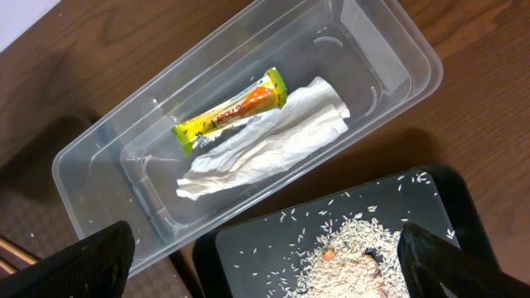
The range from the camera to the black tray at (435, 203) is 27cm.
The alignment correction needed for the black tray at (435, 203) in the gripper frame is 17cm right and 9cm down.
